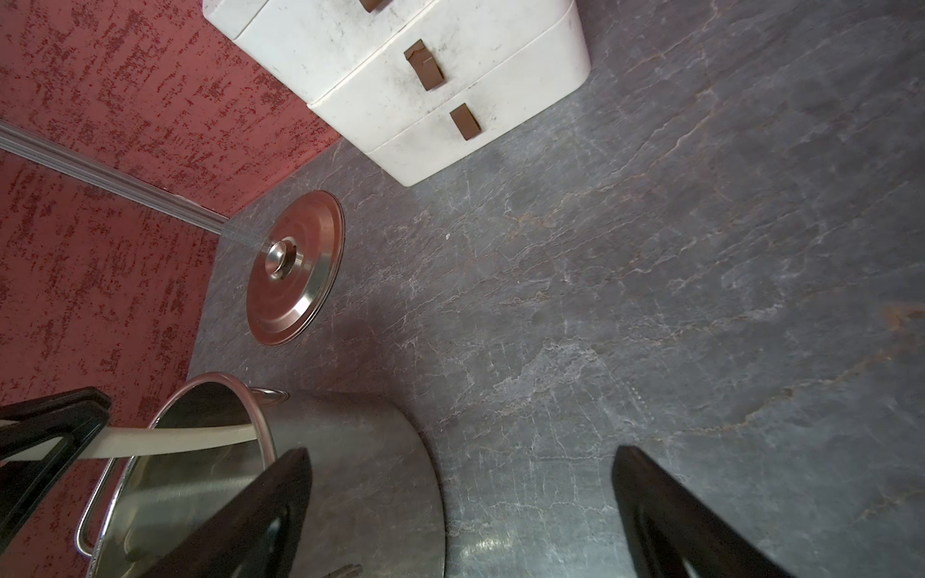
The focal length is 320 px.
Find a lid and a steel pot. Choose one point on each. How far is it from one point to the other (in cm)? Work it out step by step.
Lid: at (297, 261), depth ~ 53.7 cm
Steel pot: at (374, 516), depth ~ 21.9 cm
Gap across the image ~ 27.5 cm
Depth gap = 53.7 - 21.9 = 31.8 cm
Straight-line distance = sqrt(gap across the image**2 + depth gap**2) = sqrt(27.5**2 + 31.8**2) = 42.0 cm
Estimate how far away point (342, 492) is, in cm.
20.7
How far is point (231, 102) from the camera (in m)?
0.567
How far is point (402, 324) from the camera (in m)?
0.393
